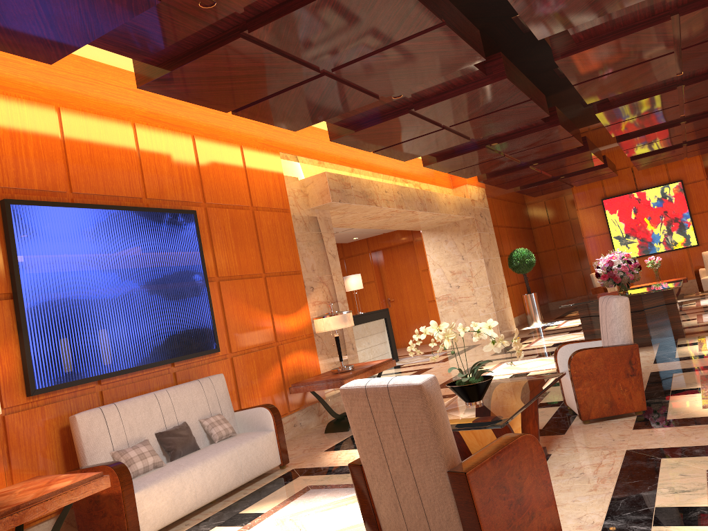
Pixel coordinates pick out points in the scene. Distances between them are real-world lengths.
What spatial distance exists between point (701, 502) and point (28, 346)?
14.3 feet

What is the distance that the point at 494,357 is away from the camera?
34.6ft

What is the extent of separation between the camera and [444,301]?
13930 millimetres

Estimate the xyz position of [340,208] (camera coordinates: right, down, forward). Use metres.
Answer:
(-0.19, -0.47, 8.86)

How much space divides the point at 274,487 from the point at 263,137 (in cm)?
434

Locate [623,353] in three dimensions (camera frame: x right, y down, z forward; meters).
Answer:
(2.19, 0.92, 4.98)

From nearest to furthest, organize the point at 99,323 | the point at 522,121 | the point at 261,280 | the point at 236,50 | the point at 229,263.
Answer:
the point at 236,50 → the point at 99,323 → the point at 229,263 → the point at 261,280 → the point at 522,121

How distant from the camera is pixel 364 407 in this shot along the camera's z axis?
9.20ft

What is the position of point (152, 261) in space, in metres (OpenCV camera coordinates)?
(-1.85, 0.18, 5.61)

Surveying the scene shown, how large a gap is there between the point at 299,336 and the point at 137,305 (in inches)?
98.8

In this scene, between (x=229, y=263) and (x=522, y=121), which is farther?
(x=522, y=121)

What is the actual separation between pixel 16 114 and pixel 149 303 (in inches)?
73.9

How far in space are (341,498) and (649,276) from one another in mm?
14219

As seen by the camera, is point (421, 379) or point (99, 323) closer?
point (421, 379)

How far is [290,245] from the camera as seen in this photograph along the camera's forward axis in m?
7.69

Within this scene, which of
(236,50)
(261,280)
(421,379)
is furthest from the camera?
(261,280)

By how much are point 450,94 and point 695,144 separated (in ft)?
29.8

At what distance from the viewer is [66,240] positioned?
4.89m

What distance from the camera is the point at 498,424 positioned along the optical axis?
3485mm

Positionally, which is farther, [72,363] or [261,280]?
[261,280]

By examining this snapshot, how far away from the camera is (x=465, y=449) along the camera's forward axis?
4.14 meters

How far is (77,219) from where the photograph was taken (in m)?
5.02

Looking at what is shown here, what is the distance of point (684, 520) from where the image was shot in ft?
9.61
